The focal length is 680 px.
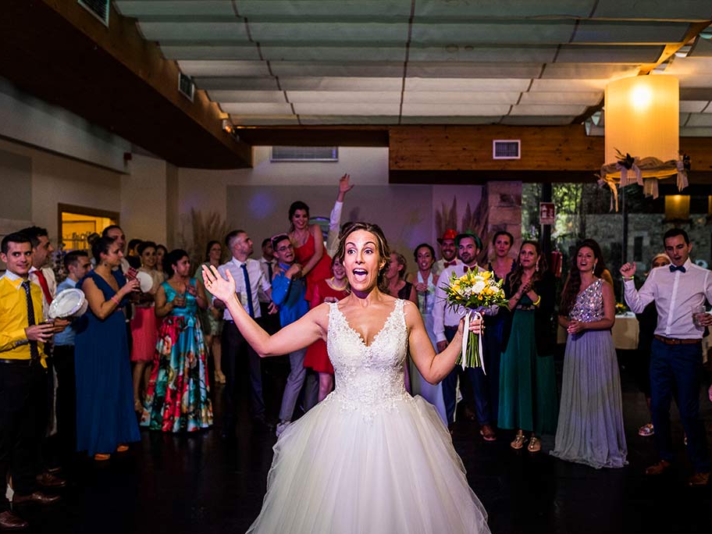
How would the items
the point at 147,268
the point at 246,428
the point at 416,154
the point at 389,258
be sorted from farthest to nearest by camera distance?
1. the point at 416,154
2. the point at 147,268
3. the point at 246,428
4. the point at 389,258

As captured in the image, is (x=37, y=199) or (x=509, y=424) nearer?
(x=509, y=424)

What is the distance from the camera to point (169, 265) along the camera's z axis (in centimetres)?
596

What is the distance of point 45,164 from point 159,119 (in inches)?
74.8

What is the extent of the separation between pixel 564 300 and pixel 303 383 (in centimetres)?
212

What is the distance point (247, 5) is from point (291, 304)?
2300 mm

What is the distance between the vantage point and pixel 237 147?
9.06 m

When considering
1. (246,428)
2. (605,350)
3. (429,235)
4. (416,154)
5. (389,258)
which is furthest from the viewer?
(429,235)

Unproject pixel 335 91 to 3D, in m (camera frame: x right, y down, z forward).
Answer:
(-0.21, -1.76, 6.84)

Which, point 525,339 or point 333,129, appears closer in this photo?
point 525,339

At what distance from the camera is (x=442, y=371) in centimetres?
265

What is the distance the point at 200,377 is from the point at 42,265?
64.3 inches

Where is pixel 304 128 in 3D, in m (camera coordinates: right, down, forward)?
(-0.63, -1.70, 8.36)

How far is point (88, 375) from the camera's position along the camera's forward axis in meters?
4.84

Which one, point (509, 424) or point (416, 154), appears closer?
point (509, 424)

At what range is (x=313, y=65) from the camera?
5912mm

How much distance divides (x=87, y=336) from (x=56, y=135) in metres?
3.71

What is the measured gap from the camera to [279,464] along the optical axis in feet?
8.61

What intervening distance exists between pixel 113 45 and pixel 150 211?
524 centimetres

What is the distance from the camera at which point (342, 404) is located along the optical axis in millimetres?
2606

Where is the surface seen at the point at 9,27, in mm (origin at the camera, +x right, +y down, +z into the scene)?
(-2122, -1466, 4184)

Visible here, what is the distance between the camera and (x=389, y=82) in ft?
21.2

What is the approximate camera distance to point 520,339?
5219 mm
